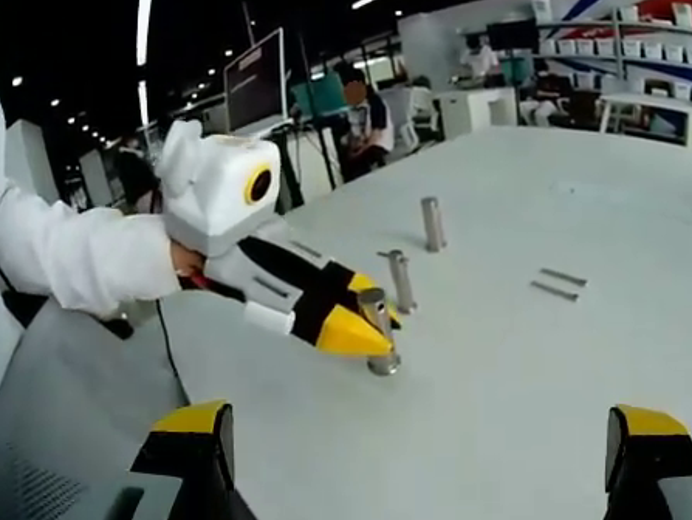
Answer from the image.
**Range to the spot at column 421, row 140? Report lengths in m. Return JSON.**
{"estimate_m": 3.60}

**What distance is the spot at column 602, row 36 from the camera at? Report lengths in m. Return JSON.**
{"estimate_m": 2.86}

**Would you say the spot at column 219, row 310 sits under 0.3 m away from the camera? Return JSON.**
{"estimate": false}

**What distance separates the spot at column 460, row 118 from the camera? Report lengths in m. Return JSON.**
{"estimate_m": 3.22}

**Tell me the distance between the camera and the spot at column 211, row 76. Report lengths in m. Return JSON.**
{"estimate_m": 4.40}

**What's the depth of the spot at column 304, row 177 in this frame? Report lengths in m. Return JSON.**
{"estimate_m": 2.31}

**Distance of the spot at column 500, row 242 from the lens? Report lengths in m. Return JSON.**
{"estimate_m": 0.37}

